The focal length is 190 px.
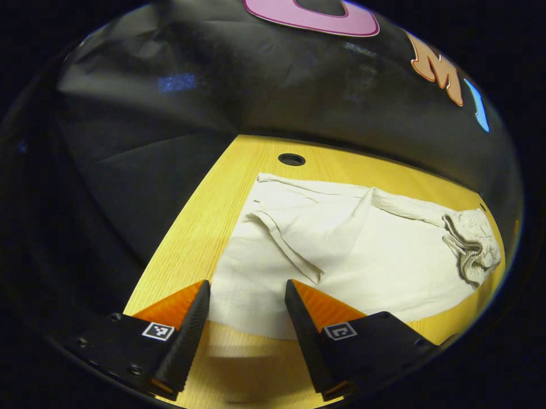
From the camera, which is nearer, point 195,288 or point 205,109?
point 195,288

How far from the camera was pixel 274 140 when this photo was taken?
0.428 m

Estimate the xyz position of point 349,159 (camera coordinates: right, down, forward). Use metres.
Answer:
(0.184, -0.120, 0.395)

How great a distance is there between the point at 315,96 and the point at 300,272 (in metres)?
0.380

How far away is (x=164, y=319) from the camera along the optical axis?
0.196 ft

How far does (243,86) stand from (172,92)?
156 millimetres

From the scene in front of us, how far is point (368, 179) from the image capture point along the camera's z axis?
0.332 metres

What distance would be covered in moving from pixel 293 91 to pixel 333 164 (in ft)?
0.651

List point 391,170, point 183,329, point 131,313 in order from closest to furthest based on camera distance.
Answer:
point 183,329 → point 131,313 → point 391,170

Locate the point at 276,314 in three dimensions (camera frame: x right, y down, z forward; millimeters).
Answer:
(6, 107, 129)

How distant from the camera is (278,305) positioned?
0.448 ft

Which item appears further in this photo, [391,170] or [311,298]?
[391,170]

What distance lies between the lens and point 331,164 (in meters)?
0.357

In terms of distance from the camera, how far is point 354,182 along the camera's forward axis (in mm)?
317

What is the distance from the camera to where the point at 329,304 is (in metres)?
0.091

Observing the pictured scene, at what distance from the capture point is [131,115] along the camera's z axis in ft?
0.844

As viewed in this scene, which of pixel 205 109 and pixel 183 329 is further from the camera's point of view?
pixel 205 109

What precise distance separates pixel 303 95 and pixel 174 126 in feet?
0.973

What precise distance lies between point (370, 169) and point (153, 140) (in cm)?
49.9

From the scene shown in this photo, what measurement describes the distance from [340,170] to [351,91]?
0.209 metres

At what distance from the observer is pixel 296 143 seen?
1.396 ft

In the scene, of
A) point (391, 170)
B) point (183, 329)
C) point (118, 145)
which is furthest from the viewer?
point (391, 170)

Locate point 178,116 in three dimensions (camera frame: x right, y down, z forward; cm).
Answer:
(-20.1, -22.6, 32.1)
